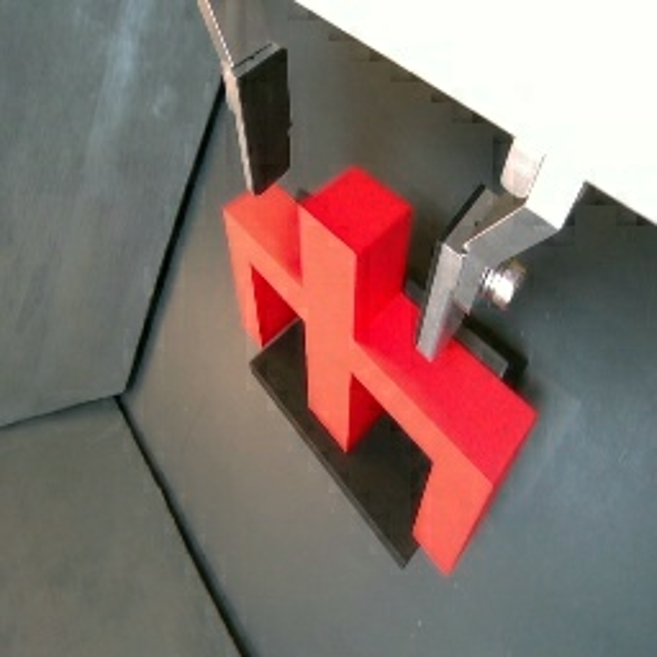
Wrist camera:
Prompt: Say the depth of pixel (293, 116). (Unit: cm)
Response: About 27.2 cm.

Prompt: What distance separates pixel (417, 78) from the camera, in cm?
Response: About 22.2 cm.

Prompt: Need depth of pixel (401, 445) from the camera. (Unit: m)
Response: About 0.208 m.

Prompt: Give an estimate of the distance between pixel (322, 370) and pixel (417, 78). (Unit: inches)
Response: About 5.3 in.

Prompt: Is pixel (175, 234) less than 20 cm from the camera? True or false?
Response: False.

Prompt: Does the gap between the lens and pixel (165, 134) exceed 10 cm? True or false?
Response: True.

